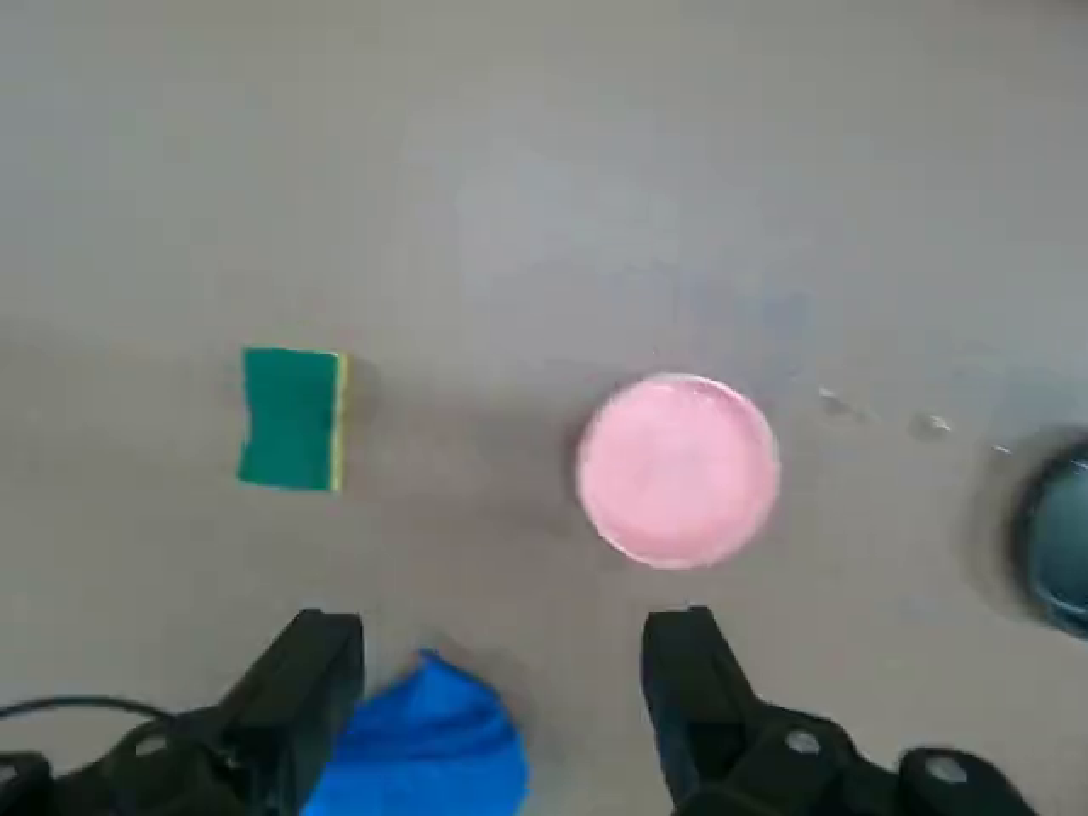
Q1. What does the sponge measure across (millimeters)?
A1. roughly 65 millimetres

Q2. What size is the sponge along its longest edge (millimeters)?
A2. roughly 100 millimetres

